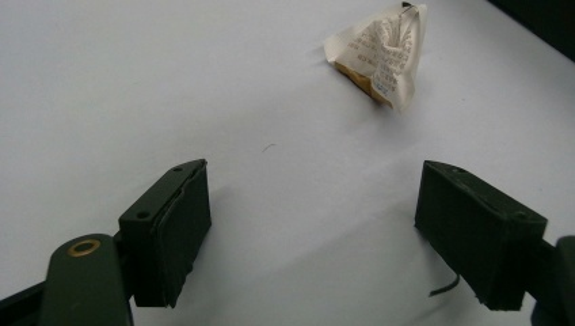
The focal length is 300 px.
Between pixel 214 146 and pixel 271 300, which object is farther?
pixel 214 146

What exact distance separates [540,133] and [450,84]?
42 mm

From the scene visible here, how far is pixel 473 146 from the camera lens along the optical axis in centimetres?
12.4

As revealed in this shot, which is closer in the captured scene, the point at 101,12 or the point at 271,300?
the point at 271,300

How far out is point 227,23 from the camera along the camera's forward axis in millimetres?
157

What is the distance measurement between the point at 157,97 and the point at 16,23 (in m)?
0.099

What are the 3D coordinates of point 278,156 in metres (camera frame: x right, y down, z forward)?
(-0.004, -0.003, 0.122)

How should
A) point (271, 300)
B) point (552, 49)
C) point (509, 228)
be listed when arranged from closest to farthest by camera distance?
point (509, 228) → point (271, 300) → point (552, 49)

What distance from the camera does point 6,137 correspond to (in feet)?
0.415

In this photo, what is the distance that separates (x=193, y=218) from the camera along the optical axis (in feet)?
0.267

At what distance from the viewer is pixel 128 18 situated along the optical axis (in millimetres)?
160

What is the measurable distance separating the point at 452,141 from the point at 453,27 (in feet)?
0.237

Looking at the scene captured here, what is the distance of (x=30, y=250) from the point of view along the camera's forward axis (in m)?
0.105

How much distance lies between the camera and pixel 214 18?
0.159 m

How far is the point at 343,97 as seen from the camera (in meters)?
0.136

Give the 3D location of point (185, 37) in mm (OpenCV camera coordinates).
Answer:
(-54, -66, 153)

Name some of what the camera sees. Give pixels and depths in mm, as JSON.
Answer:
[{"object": "packet", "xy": [381, 57], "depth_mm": 114}]

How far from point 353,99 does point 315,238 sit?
2.59 inches
